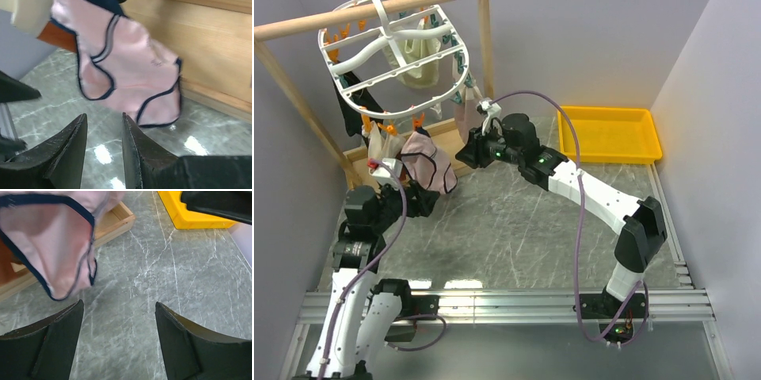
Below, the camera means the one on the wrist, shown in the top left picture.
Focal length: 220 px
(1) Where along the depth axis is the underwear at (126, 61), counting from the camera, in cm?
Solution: Relative to the camera, the underwear at (126, 61) sits at a depth of 26.8 centimeters.
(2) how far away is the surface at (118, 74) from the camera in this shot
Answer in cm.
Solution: The camera sees the surface at (118, 74) at a depth of 28.2 centimeters.
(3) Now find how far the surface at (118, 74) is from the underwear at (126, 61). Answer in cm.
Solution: Between the underwear at (126, 61) and the surface at (118, 74), the distance is 2.3 centimeters.
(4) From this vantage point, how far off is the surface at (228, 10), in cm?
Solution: Measured from the camera, the surface at (228, 10) is 48.6 centimeters away.
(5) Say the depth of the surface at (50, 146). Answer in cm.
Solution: The estimated depth of the surface at (50, 146) from the camera is 8.8 centimeters.
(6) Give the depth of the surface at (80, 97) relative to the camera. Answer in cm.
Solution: The surface at (80, 97) has a depth from the camera of 53.1 centimeters.
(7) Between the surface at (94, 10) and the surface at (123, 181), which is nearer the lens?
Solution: Of the surface at (123, 181) and the surface at (94, 10), the camera is closer to the surface at (94, 10).
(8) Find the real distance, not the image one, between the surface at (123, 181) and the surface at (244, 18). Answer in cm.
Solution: From the surface at (123, 181) to the surface at (244, 18) it is 41.8 centimeters.
